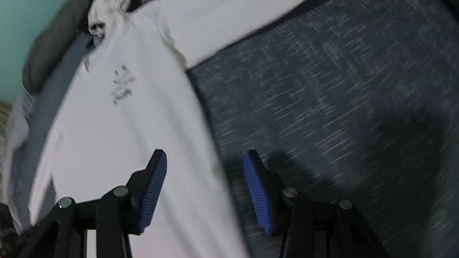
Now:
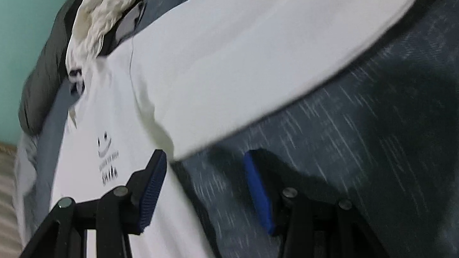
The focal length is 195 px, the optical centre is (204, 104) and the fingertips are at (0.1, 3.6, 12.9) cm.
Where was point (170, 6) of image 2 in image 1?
out of view
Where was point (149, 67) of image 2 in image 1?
[173, 18]
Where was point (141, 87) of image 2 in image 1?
[165, 30]
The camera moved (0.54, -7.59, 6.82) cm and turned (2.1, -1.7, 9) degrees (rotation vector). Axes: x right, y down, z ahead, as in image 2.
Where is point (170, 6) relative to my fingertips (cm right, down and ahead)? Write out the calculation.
In image 1: out of view, so can't triangulate
Depth ≈ 25.7 cm
Right of the camera ≈ -4.9 cm
Down from the camera ≈ -14.3 cm
From the fingertips = (right, down, depth) − fingertips = (-4.9, -14.3, 25.7) − (0.1, 3.6, 12.9) = (-5.0, -17.9, 12.8) cm
Would closing now pinch that exact spot? no
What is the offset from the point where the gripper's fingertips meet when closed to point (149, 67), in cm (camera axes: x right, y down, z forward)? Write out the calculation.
In image 1: (173, 18)
Lens distortion: too large to triangulate
Depth ≈ 22.5 cm
Right of the camera ≈ -6.6 cm
Down from the camera ≈ -4.4 cm
From the fingertips = (right, down, depth) − fingertips = (-6.6, -4.4, 22.5) − (0.1, 3.6, 12.9) = (-6.7, -8.0, 9.6) cm
Would closing now pinch that exact spot? no
